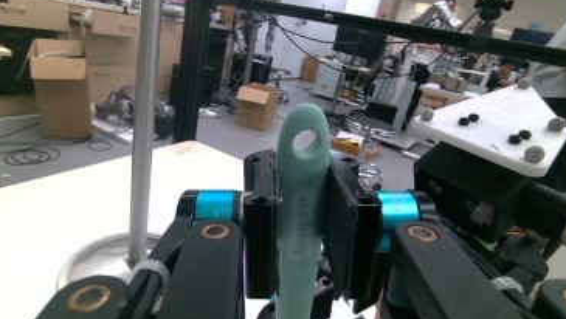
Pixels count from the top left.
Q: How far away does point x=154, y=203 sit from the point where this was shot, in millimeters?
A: 499
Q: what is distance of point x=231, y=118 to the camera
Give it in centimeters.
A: 329.2
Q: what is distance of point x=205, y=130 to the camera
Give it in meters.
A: 2.814
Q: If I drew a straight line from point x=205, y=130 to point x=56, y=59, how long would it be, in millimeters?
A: 1223
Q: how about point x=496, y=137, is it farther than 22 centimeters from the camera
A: no
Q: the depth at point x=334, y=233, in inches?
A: 3.6
